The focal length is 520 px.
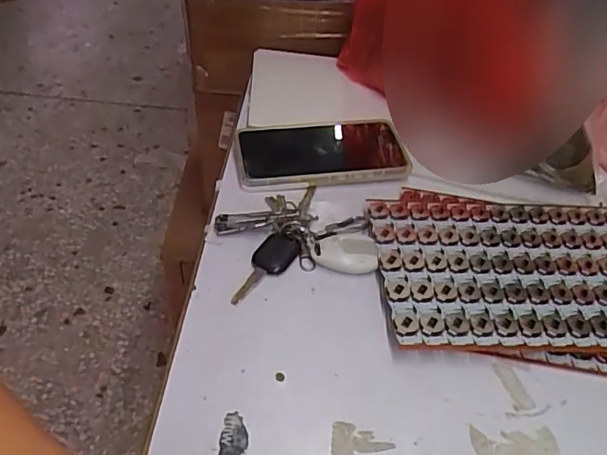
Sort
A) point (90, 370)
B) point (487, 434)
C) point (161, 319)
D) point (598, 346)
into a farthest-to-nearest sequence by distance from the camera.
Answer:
1. point (161, 319)
2. point (90, 370)
3. point (598, 346)
4. point (487, 434)

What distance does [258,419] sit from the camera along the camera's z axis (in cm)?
32.3

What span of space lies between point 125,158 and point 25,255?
51.9 centimetres

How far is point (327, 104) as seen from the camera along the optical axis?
65.8cm

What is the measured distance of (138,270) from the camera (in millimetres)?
1406

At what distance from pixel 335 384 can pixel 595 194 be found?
330 mm

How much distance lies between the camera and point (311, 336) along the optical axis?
365mm

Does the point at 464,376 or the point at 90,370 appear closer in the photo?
the point at 464,376

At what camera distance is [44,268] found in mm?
1373

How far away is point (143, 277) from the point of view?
138.5cm

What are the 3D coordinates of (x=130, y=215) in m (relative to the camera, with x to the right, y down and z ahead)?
(-0.524, -0.037, 1.579)

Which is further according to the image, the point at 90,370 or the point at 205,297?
the point at 90,370

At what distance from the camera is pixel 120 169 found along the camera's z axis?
1.734 metres

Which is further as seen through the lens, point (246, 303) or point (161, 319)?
point (161, 319)

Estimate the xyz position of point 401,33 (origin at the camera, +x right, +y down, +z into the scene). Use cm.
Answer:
(11.4, -22.8, 61.2)

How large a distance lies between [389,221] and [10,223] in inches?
56.00

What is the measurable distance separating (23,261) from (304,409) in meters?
1.299

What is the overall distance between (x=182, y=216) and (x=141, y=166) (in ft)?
2.979

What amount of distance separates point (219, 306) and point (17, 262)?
4.032ft

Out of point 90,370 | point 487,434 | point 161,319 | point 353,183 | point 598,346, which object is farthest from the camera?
point 161,319

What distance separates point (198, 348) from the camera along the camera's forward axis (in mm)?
354

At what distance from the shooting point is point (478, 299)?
0.384 metres

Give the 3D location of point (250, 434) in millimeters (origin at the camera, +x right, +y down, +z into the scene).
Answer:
(-32, 125, 315)
